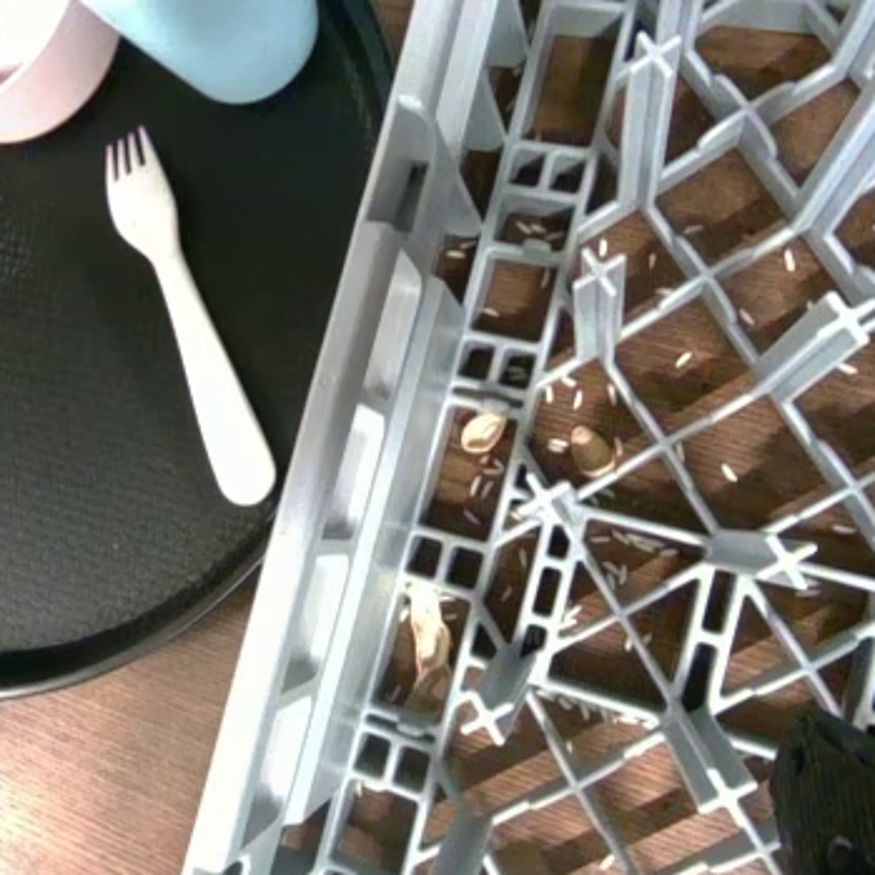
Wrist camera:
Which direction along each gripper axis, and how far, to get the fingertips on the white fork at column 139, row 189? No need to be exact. left: 0.09 meters, up: 0.03 meters, forward: 0.25 meters
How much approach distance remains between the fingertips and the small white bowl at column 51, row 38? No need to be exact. 0.26 meters
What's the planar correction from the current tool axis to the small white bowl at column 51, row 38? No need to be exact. left: 0.12 meters, up: 0.09 meters
